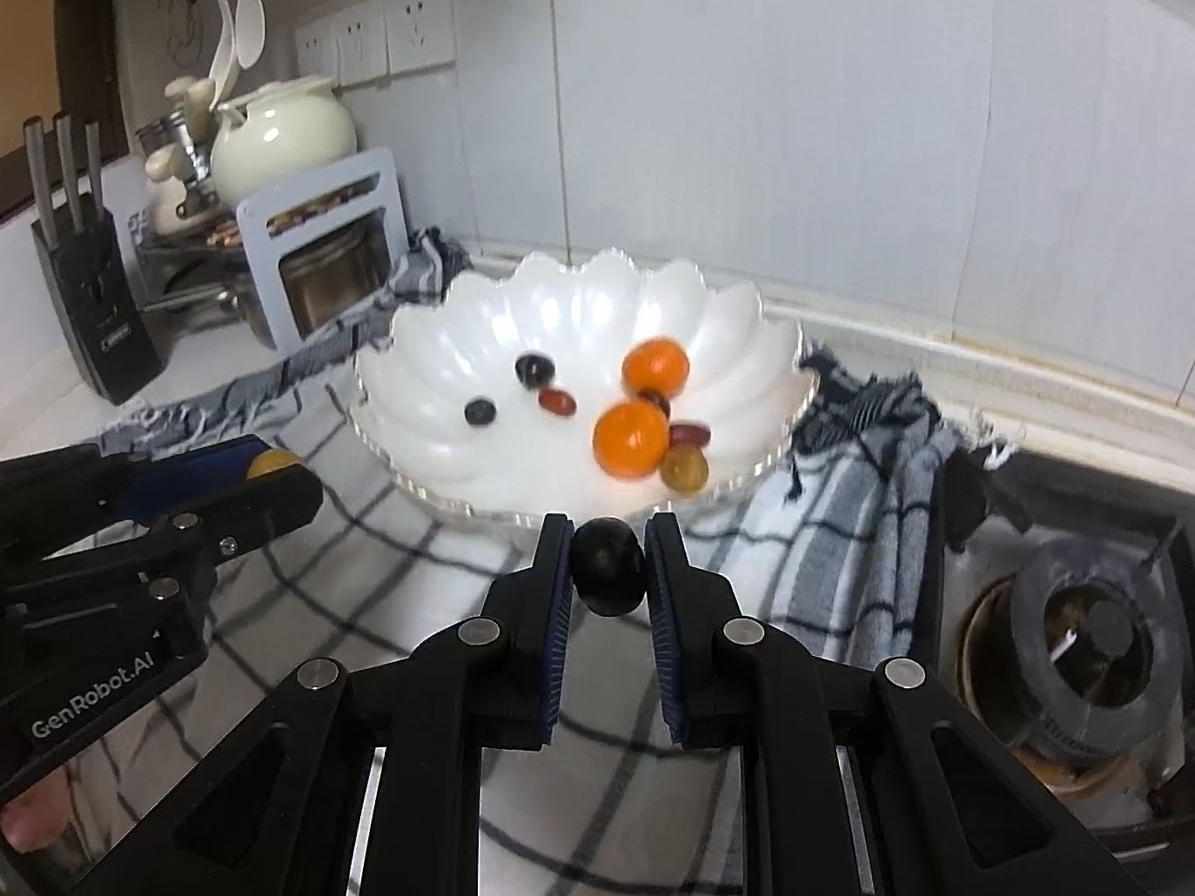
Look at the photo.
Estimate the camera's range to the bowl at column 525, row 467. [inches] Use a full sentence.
From the lens, the bowl at column 525, row 467 is about 12.9 in away.
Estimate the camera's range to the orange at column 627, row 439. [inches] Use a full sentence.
From the lens, the orange at column 627, row 439 is about 11.8 in away.
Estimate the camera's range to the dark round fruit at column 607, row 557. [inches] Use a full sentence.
From the lens, the dark round fruit at column 607, row 557 is about 4.3 in away.
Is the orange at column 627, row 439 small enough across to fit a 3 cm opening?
No
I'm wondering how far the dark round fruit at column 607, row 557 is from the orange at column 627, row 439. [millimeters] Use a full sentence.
A string stretched from the orange at column 627, row 439 to the dark round fruit at column 607, row 557 would measure 189 mm.
